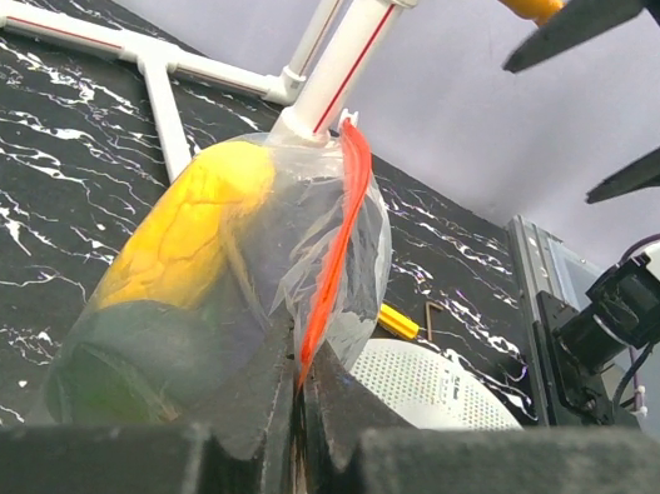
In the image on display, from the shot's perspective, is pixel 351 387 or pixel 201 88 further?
pixel 201 88

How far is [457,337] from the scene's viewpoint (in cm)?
57.3

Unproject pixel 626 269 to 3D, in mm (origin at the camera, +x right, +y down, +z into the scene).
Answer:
(312, 24, 579)

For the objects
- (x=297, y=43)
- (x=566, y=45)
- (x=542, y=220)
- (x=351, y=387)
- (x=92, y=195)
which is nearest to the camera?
(x=351, y=387)

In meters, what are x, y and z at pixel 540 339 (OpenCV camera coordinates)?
(0.248, 0.110, 0.645)

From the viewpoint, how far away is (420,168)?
0.867 meters

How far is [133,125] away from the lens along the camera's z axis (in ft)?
1.816

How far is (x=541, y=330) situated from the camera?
0.658 meters

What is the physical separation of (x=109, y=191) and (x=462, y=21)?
526 mm

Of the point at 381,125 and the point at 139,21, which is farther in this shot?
the point at 381,125

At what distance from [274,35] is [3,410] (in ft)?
2.115

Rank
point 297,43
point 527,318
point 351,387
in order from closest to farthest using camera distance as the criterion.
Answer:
point 351,387
point 527,318
point 297,43

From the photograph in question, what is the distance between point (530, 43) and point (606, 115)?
652 millimetres

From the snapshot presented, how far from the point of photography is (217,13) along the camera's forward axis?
78.5 cm

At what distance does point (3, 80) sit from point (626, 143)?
2.606ft

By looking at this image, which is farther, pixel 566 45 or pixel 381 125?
pixel 381 125

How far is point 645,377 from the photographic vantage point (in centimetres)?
72.2

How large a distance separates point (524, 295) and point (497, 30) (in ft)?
1.167

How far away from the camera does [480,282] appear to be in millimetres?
682

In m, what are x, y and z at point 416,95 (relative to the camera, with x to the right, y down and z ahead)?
(0.125, -0.220, 0.804)

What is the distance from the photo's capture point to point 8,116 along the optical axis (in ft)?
1.538

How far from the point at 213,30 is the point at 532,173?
526mm

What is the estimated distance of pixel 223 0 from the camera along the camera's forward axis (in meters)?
0.776
